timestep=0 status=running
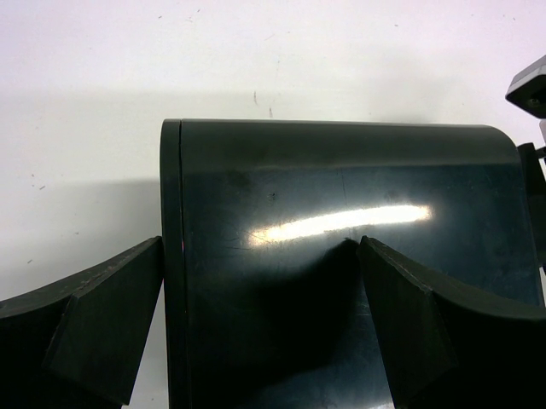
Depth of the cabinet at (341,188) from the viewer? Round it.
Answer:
~14 centimetres
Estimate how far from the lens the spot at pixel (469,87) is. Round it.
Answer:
~40 centimetres
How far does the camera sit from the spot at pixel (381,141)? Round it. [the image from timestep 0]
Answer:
~16 centimetres
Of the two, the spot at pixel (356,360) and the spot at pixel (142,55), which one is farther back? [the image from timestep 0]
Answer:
the spot at pixel (142,55)
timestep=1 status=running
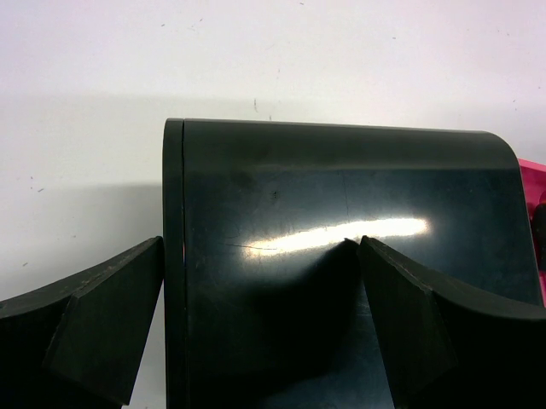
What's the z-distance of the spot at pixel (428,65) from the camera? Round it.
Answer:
~40 centimetres
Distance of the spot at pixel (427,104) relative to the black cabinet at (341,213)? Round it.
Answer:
~31 centimetres
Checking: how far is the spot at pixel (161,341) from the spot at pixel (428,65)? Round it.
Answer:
~42 centimetres
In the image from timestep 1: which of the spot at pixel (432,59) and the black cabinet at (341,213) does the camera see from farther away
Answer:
the spot at pixel (432,59)
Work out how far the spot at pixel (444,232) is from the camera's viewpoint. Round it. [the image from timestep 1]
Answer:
~15 centimetres
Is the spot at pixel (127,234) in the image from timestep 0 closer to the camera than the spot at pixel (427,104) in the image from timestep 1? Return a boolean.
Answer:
true
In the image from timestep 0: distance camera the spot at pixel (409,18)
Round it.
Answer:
~39 centimetres
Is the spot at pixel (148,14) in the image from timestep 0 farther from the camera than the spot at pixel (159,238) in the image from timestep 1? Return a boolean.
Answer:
true
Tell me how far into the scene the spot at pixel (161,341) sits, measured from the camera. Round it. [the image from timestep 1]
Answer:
~29 centimetres
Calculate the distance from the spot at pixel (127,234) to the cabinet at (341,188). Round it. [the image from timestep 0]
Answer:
~22 centimetres
